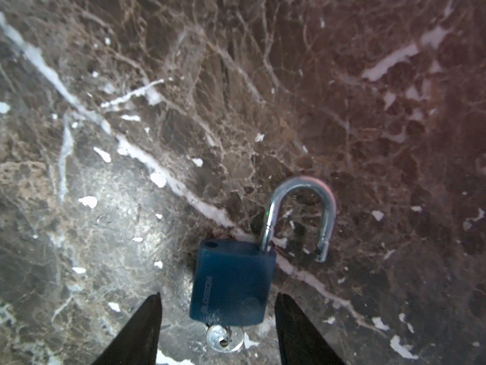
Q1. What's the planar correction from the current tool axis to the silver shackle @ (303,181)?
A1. 4.4 centimeters to the right and 4.6 centimeters up

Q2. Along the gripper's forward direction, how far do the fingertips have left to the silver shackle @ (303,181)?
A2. ~2.9 centimeters

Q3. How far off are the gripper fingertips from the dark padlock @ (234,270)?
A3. ~1.9 centimeters

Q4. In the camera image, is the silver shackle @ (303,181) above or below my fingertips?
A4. Above

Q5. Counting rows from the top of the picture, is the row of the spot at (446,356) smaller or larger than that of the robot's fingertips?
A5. Larger

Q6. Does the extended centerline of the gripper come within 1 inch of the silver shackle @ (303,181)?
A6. No

